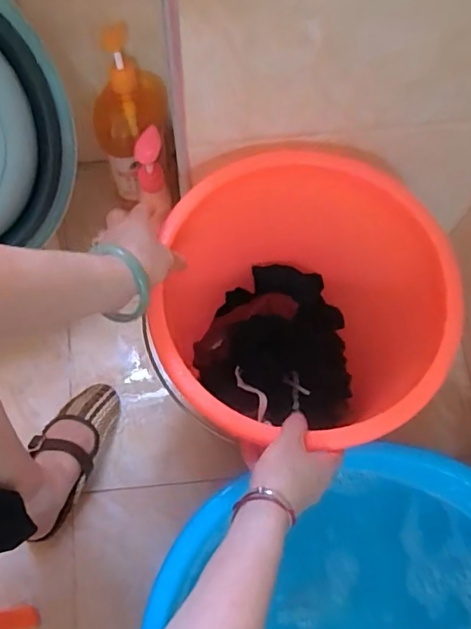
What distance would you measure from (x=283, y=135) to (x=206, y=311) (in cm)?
26.8

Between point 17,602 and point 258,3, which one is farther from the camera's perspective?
point 17,602

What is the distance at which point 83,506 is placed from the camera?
28.16 inches

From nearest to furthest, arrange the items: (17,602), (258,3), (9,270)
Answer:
(9,270) < (258,3) < (17,602)

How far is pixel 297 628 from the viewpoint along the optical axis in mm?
546

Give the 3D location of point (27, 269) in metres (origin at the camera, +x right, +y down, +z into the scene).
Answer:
(-0.144, -0.025, 0.362)

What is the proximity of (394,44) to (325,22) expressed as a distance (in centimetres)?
8.1

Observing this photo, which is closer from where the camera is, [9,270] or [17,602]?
[9,270]

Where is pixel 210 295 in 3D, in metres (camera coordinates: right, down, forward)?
(-0.041, -0.016, 0.782)

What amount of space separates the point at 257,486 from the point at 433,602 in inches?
13.17

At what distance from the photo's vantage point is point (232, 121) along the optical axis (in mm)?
612

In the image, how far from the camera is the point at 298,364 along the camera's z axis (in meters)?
0.72

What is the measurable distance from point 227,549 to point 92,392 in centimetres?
45.9

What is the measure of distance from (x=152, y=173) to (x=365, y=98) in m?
0.28

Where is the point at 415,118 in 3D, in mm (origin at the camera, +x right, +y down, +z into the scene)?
(198, -208, 654)

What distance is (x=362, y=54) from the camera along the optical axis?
0.57 m

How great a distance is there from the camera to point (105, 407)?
759 millimetres

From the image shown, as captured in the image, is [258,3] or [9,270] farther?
[258,3]

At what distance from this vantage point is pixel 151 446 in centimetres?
77.8

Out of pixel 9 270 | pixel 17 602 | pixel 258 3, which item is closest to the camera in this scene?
pixel 9 270

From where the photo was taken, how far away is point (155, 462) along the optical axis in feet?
2.51

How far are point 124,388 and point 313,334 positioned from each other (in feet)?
1.01

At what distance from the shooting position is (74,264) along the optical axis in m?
0.39
